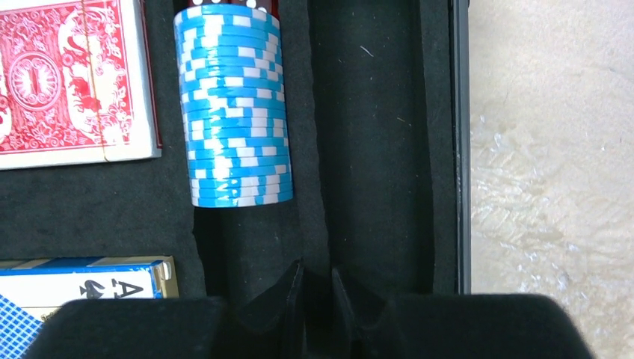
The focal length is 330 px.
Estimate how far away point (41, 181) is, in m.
0.146
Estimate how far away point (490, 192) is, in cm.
17.1
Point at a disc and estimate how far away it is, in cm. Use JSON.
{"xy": [271, 198], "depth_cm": 12.4}
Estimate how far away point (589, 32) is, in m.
0.156
